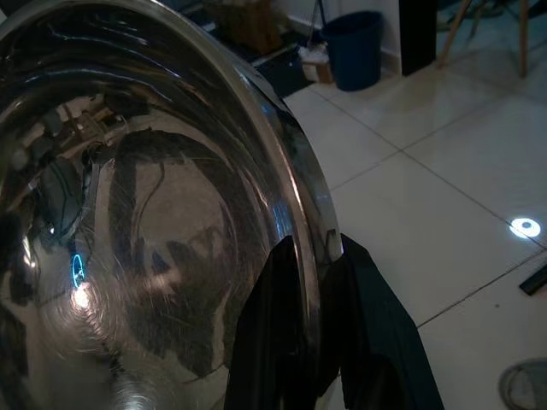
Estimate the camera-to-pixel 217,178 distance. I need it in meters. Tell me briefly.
From where the picture was taken, pixel 217,178 is about 0.119 m away.
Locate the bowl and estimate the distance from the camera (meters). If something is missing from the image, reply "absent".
129,214, 0.140 m
